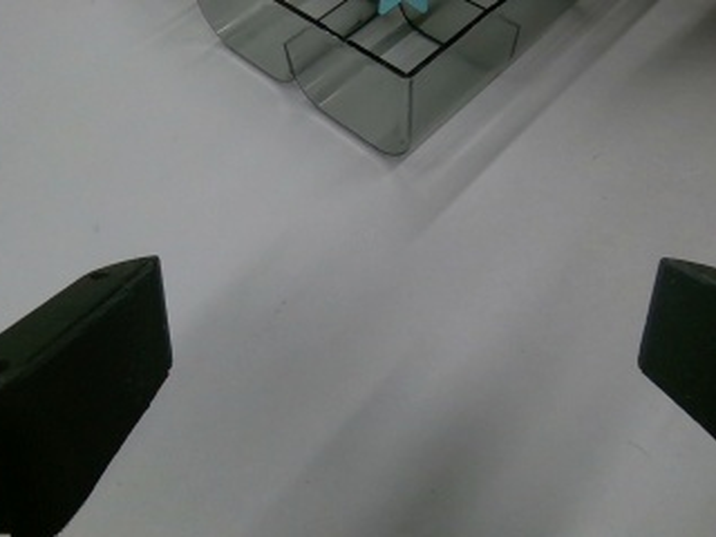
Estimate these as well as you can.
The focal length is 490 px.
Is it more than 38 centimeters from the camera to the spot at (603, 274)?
nope
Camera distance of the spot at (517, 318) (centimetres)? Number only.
15.2
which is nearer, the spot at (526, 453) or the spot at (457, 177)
spot at (526, 453)
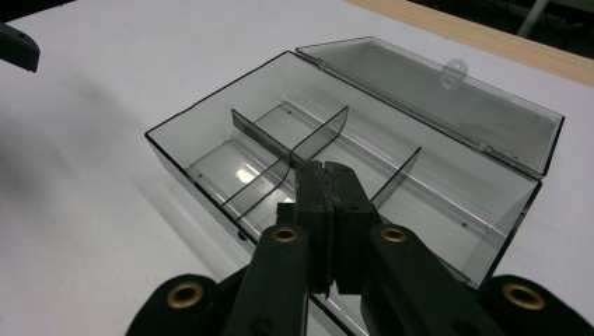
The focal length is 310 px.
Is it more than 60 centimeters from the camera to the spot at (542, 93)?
nope
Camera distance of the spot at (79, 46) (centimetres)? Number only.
32.8
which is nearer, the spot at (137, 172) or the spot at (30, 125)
spot at (137, 172)
